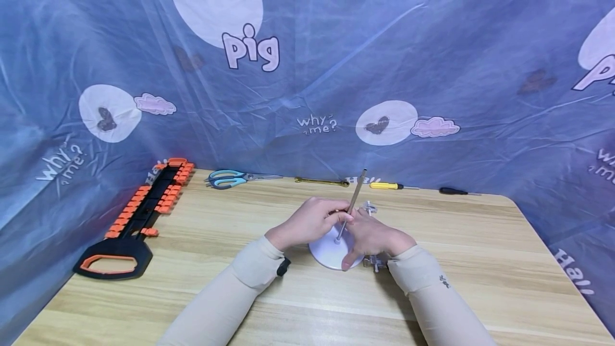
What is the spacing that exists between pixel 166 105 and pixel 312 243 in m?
0.472

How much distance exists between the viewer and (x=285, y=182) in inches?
25.31

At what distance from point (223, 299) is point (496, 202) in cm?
69.8

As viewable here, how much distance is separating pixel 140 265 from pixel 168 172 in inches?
10.48

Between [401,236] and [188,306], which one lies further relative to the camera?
[401,236]

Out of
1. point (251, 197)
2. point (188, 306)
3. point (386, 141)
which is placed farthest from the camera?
point (251, 197)

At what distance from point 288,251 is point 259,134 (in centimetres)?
30.8

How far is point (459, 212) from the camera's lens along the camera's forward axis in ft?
1.867

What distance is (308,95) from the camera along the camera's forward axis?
43.9 cm

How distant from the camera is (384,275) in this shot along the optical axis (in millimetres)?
455

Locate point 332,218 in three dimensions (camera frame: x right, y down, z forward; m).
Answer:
(0.052, 0.089, 0.392)

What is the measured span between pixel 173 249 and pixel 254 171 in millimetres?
289

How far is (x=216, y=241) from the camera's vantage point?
0.504 meters

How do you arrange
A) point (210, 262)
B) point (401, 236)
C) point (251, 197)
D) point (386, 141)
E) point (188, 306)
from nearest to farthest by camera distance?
point (188, 306) → point (401, 236) → point (210, 262) → point (386, 141) → point (251, 197)

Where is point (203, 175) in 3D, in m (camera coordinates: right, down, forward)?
(-0.291, 0.007, 0.651)

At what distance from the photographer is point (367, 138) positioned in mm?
520

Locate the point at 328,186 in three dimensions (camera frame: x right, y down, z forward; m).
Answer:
(0.074, 0.043, 0.637)

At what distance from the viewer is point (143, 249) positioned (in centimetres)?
46.1

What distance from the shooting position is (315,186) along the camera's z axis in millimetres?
637

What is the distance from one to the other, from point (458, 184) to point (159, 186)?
31.08 inches

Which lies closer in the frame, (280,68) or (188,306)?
(188,306)

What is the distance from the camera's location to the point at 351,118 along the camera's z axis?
18.52 inches

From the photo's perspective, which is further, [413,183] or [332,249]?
[413,183]
